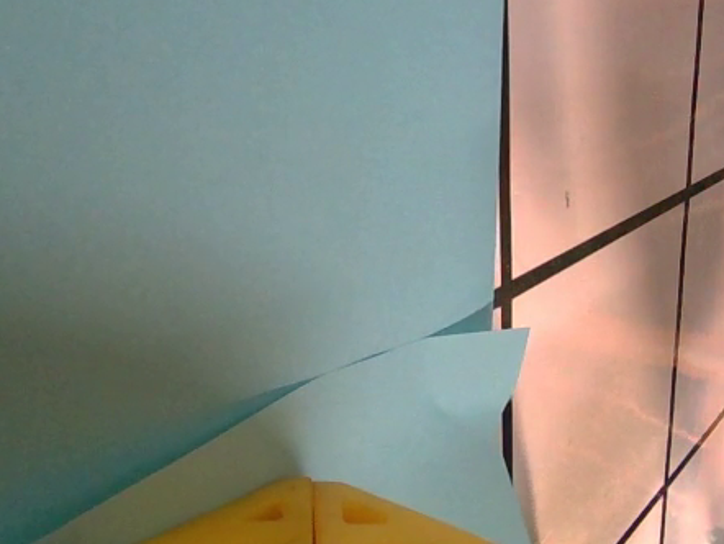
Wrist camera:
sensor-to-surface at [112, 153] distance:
6.5 cm
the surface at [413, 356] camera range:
10.9 cm
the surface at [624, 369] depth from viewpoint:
18.3 cm
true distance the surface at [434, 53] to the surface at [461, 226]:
2.9 cm
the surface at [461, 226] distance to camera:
11.4 cm
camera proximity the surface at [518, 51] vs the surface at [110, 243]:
The surface at [110, 243]
